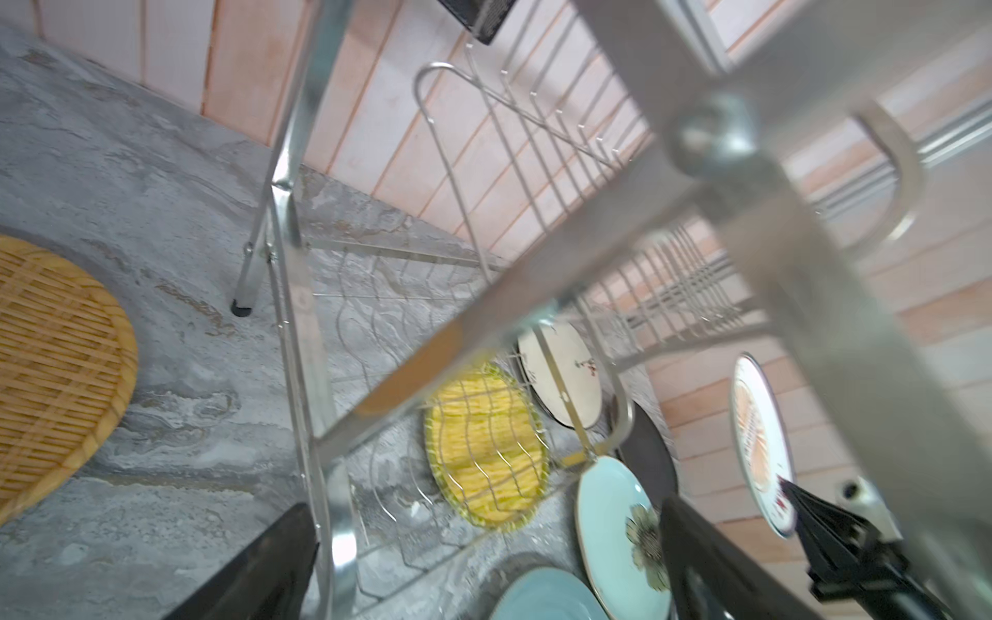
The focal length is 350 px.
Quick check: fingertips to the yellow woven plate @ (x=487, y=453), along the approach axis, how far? 23 centimetres
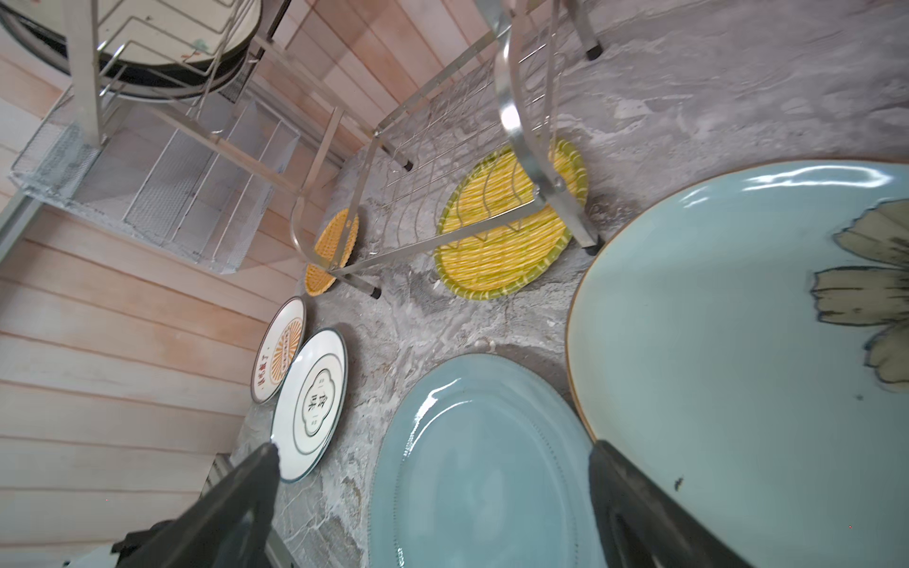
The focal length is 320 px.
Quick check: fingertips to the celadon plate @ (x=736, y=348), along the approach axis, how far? 8 centimetres
